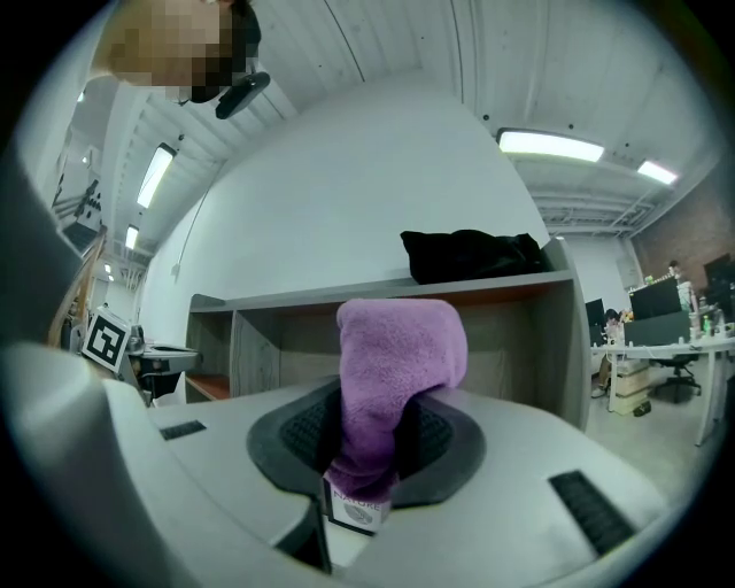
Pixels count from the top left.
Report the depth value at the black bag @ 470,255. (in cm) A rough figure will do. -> 23 cm or so.
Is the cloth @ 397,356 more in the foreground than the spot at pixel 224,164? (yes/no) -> yes
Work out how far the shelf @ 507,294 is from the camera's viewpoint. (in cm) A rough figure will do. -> I'd estimate 20 cm.
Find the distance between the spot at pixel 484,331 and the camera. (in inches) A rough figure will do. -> About 11 in.
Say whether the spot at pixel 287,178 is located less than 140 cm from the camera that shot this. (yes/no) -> yes
